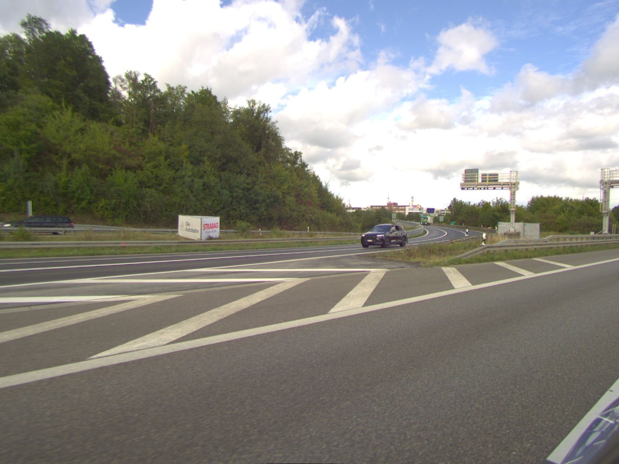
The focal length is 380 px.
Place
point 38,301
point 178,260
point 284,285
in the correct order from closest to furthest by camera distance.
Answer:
point 38,301 → point 284,285 → point 178,260

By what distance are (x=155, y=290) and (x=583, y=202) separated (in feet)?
286

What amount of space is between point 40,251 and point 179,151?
1251 inches

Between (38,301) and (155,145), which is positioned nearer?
(38,301)

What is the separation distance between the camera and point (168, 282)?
10222mm

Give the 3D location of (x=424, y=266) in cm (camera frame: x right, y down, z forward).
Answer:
(459, 134, 1549)

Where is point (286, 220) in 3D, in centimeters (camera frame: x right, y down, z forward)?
(-381, -178, 6226)

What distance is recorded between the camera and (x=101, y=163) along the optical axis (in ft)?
143

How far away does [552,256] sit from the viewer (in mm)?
21611

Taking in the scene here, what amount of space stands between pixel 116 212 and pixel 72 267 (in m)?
30.7

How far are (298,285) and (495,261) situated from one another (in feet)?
39.9

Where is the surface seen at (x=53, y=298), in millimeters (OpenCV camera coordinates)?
(-5383, 1345, 7985)

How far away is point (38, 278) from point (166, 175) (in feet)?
131

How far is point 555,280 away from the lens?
448 inches

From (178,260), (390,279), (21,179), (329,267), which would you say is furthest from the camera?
(21,179)

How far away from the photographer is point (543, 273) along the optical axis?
13.0 m

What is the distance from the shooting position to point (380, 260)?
1746 cm

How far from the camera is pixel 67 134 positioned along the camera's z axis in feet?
134

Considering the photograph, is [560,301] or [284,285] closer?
[560,301]

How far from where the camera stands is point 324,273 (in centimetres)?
1277

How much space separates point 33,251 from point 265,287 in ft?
63.6

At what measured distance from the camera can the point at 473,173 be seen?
45.1m

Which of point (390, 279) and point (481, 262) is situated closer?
point (390, 279)
